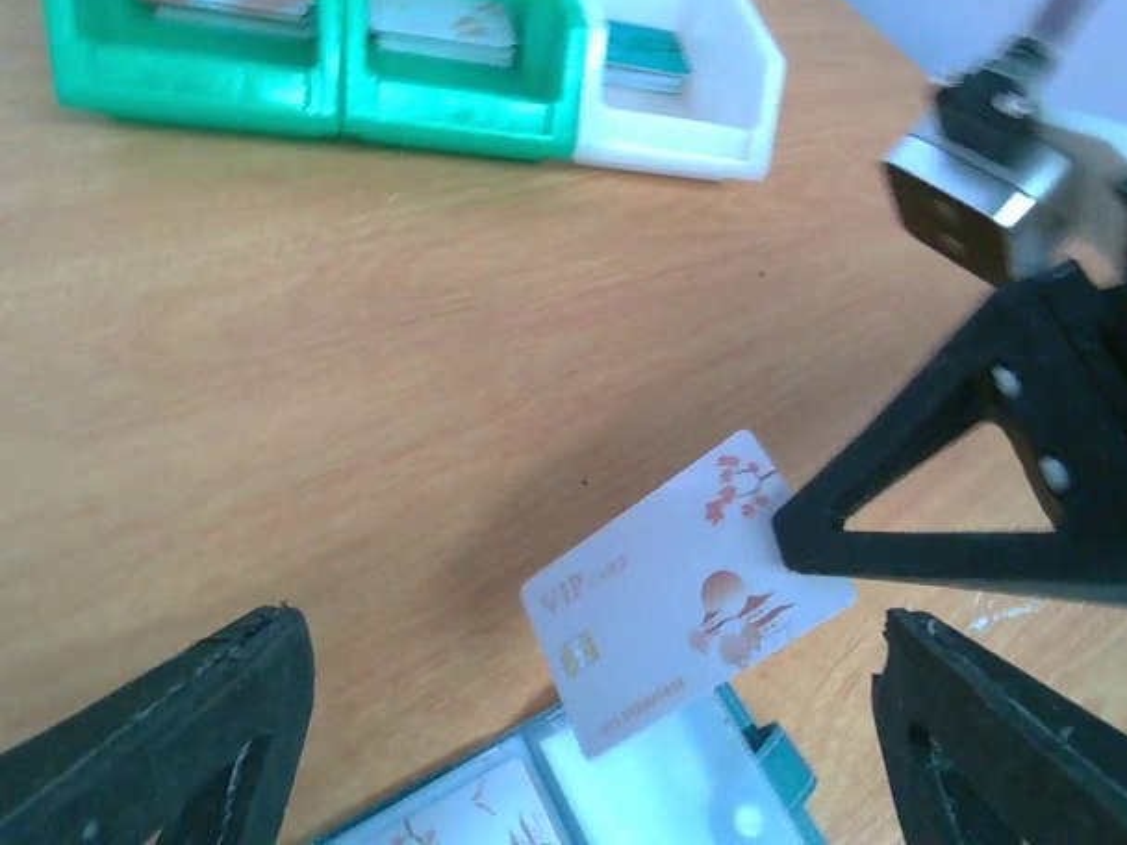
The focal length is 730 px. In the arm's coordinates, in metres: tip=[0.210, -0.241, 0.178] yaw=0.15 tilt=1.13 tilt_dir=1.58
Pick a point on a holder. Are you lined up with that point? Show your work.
Holder: pixel (640, 794)
Where the gripper would land, going straight down: (443, 815)
Offset right in the image ≈ 0.061 m
Offset up in the image ≈ 0.009 m
Image right, in the arm's axes = (cos(yaw), sin(yaw)) = (cos(0.15), sin(0.15)) = (0.989, 0.149)
Image up, in the arm's axes = (-sin(yaw), cos(yaw)) = (-0.149, 0.989)
Move = offset right * image right + offset up * image up = 0.061 * (0.989, 0.149) + 0.009 * (-0.149, 0.989) = (0.059, 0.018) m
Target = tip + move = (0.210, -0.241) + (0.059, 0.018) = (0.269, -0.223) m
Length of the move = sqrt(0.059^2 + 0.018^2) = 0.062 m
Lined up (within 0.02 m)? 0.062 >= 0.02, so no
